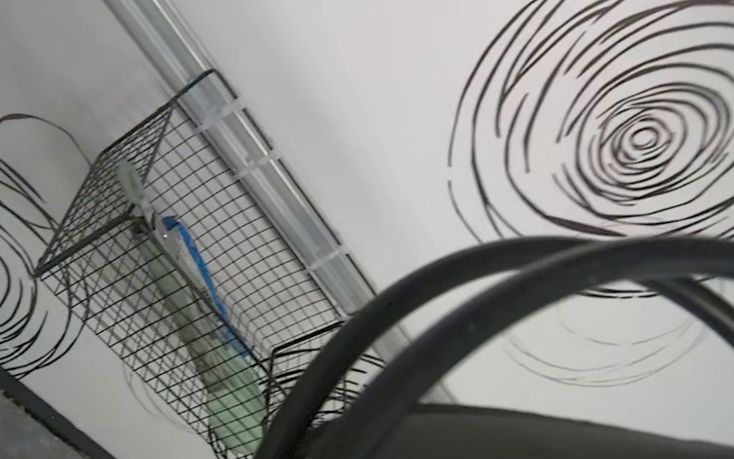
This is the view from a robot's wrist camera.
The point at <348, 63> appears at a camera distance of 46.9 cm.
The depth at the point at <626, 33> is 47.5 cm.
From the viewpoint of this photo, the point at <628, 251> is 8.7 cm away.
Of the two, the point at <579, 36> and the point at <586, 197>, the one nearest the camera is the point at <579, 36>.
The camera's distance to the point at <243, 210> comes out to 49.8 cm.
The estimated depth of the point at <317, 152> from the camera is 50.7 cm.
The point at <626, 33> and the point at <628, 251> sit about 43.5 cm from each other.
